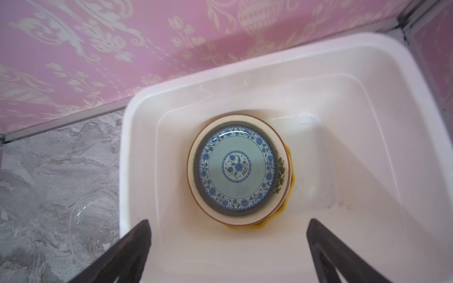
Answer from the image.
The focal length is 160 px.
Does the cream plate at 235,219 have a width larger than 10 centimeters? Yes.
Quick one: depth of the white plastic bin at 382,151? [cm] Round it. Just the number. 19
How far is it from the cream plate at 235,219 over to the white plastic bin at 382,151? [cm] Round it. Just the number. 22
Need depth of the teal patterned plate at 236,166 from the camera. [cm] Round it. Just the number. 30
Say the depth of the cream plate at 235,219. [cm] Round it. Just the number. 26
